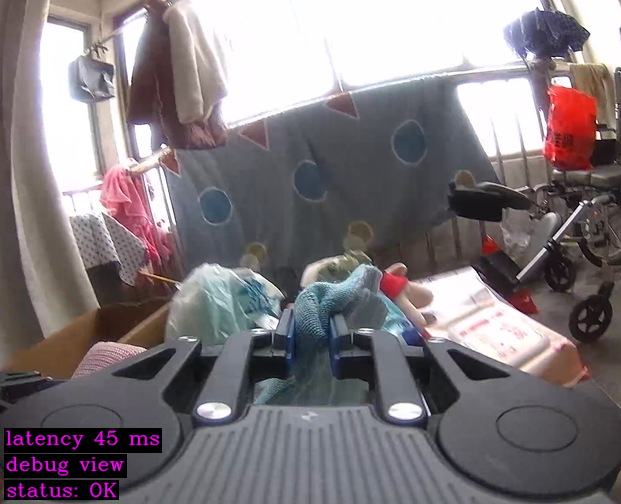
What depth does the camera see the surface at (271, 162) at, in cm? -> 166.8
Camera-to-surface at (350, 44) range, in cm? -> 163.3
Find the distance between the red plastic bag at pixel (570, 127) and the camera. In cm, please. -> 86.9
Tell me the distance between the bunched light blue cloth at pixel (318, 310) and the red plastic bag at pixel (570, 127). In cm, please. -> 131.5
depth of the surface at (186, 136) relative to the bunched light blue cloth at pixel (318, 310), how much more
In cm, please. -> 108.8
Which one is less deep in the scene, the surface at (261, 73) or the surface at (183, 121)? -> surface at (183, 121)
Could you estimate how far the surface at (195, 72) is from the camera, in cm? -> 109.7
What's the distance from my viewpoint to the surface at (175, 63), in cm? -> 107.4
